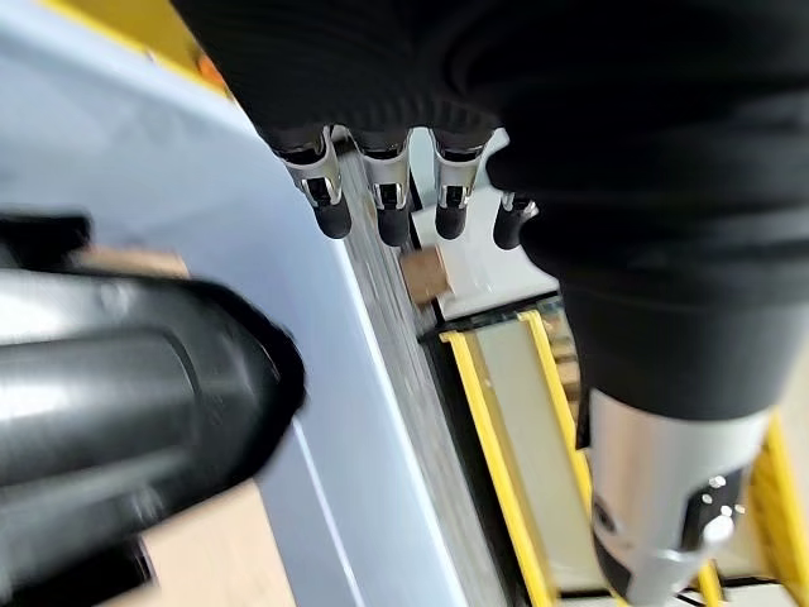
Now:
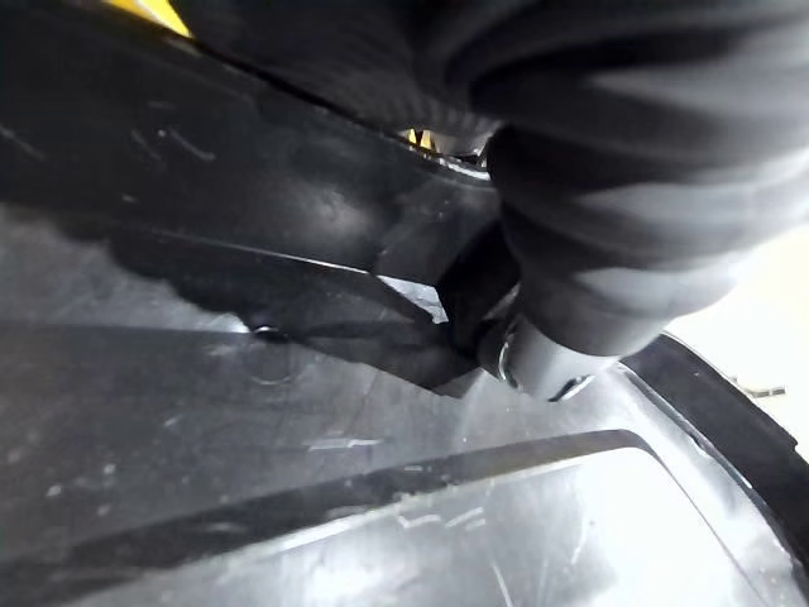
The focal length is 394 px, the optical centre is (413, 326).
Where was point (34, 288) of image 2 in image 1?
out of view
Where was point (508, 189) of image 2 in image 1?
on the gripper
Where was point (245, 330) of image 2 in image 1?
out of view
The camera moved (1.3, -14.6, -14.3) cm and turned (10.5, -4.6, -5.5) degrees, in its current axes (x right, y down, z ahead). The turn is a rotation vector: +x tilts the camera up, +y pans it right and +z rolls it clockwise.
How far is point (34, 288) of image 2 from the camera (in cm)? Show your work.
In image 1: out of view, so can't triangulate
Estimated depth ≈ 9.7 cm
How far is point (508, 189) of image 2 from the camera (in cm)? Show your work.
In image 1: it moves with the camera, so can't triangulate
Estimated depth ≈ 7.5 cm
